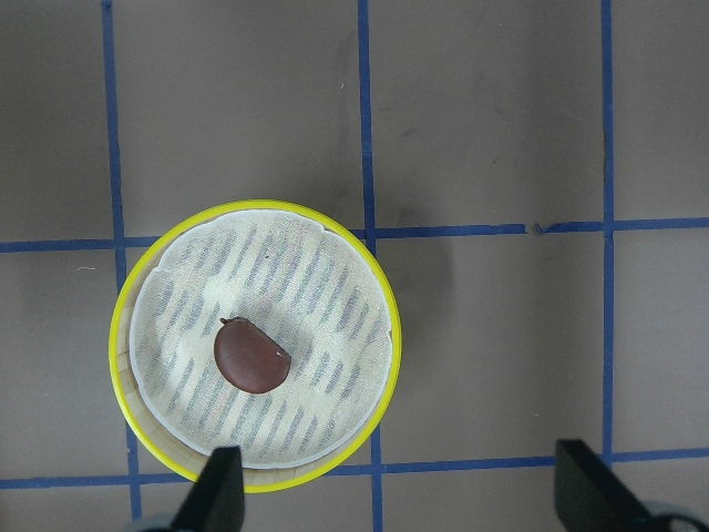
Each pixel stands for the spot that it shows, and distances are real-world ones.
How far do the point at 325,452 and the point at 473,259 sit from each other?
0.762ft

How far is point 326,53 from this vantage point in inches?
19.48

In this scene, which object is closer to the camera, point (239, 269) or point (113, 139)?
point (239, 269)

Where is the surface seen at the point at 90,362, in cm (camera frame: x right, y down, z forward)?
(-27.0, 10.0, 50.9)

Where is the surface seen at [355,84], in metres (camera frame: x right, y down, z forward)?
(-0.006, -0.173, 0.498)

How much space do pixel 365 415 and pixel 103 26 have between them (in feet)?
1.430

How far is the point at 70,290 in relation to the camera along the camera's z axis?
0.504m

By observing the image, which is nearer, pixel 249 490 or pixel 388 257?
pixel 249 490

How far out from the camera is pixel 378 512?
529 mm

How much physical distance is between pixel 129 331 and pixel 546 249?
39.3 centimetres

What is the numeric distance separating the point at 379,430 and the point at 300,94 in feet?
1.129

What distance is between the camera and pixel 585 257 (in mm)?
515

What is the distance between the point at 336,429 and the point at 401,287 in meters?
0.156

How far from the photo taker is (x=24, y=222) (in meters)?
0.498

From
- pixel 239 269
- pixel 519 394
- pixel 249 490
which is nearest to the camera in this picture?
pixel 249 490

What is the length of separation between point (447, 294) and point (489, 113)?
18.3cm

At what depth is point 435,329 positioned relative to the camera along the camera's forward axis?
517 mm

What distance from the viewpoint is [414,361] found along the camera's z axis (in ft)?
1.701

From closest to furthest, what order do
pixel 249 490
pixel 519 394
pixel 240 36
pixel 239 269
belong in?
pixel 249 490
pixel 239 269
pixel 240 36
pixel 519 394

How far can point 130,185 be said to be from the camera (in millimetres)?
499

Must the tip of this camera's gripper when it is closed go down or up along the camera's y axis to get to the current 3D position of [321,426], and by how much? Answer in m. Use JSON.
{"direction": "down", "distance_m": 0.076}

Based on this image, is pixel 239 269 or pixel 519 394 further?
pixel 519 394

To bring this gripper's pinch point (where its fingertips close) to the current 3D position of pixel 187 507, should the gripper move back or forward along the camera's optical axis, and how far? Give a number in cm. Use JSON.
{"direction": "back", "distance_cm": 4.7}

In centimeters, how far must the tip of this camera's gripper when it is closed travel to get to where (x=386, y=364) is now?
26.2

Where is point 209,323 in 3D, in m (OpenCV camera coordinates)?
(-0.125, 0.050, 0.424)

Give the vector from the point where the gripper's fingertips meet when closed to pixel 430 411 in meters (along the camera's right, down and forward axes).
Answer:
(0.060, 0.092, 0.363)

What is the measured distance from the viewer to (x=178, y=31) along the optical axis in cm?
49.0
